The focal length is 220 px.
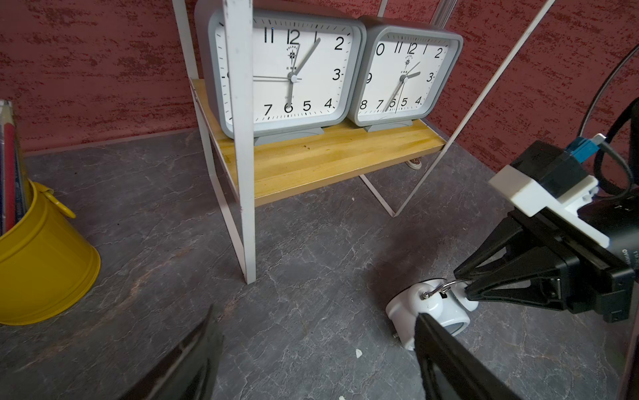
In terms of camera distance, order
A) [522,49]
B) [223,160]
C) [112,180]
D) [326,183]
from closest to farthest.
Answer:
[223,160] → [326,183] → [112,180] → [522,49]

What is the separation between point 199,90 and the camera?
10.49 inches

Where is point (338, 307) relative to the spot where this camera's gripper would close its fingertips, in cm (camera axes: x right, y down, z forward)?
(2.9, 8.9, 21.2)

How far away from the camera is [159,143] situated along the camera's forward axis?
1.384 ft

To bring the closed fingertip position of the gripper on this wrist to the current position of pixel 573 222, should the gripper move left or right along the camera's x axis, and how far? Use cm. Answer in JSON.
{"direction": "right", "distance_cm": 20.1}

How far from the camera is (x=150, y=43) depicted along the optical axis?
36.7cm

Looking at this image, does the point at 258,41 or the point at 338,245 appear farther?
the point at 338,245

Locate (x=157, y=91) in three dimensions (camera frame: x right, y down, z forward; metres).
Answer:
(-0.298, -0.186, 0.418)

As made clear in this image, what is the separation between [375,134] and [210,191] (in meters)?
0.278

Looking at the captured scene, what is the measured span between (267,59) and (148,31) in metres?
0.310

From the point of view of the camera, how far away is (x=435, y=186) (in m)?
0.524

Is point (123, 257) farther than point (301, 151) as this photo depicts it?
Yes

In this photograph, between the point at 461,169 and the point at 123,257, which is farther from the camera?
the point at 461,169

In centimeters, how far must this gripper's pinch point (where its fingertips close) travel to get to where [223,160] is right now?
16.4

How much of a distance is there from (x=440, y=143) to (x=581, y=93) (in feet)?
1.597

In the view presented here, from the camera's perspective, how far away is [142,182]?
1.186ft

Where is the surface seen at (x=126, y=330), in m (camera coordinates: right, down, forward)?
(-0.208, 0.134, 0.244)

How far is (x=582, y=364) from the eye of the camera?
330 mm

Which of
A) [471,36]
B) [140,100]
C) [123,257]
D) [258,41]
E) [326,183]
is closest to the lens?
[258,41]

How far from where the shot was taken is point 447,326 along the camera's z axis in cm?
24.0

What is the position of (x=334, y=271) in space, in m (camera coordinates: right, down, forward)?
(0.026, 0.102, 0.338)

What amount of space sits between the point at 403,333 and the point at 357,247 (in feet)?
0.458

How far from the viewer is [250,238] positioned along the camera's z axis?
21.9 centimetres

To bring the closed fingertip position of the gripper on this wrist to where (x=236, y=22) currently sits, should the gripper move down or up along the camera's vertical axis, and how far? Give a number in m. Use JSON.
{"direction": "up", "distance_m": 0.121}

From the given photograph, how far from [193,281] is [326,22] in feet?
1.015

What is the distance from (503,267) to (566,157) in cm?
10.8

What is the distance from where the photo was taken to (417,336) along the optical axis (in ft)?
0.302
